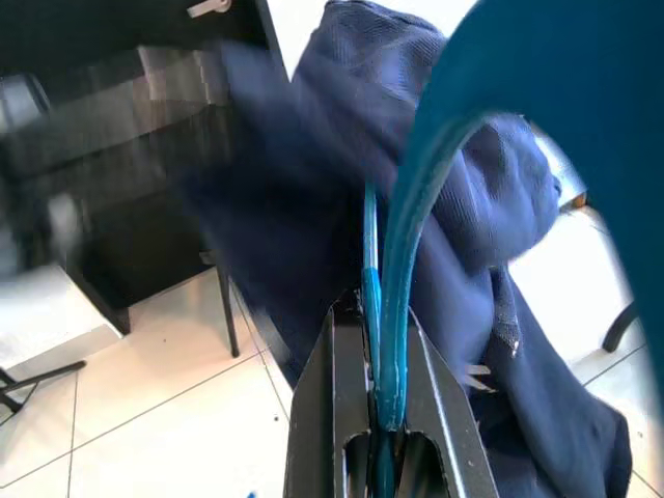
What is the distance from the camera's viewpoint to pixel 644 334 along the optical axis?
5.4 centimetres

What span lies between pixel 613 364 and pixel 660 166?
1.087m

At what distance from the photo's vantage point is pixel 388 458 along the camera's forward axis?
69 millimetres

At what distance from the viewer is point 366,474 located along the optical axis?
0.220 feet

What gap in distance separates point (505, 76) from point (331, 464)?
59 millimetres

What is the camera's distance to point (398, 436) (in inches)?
2.68

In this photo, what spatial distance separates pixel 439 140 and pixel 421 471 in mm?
51

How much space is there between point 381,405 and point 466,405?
0.049 feet

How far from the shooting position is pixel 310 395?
7.2 centimetres

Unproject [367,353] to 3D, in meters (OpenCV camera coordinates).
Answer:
(0.007, 0.021, 0.079)

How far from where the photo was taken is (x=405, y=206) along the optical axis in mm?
60

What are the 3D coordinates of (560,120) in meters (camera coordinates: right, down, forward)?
(0.029, -0.015, 0.053)

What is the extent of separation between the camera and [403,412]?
0.068 meters

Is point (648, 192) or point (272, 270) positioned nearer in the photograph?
point (648, 192)

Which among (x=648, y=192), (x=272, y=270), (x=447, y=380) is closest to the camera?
(x=648, y=192)

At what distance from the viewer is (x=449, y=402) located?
0.071 m

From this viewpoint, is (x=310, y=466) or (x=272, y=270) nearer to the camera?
(x=310, y=466)

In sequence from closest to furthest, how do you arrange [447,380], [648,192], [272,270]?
[648,192], [447,380], [272,270]

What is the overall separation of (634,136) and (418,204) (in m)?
0.027

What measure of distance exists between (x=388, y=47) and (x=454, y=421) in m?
0.122

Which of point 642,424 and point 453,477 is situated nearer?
point 453,477

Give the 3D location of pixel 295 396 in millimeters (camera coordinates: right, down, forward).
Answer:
(-6, 27, 74)

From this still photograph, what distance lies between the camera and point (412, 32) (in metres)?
0.150
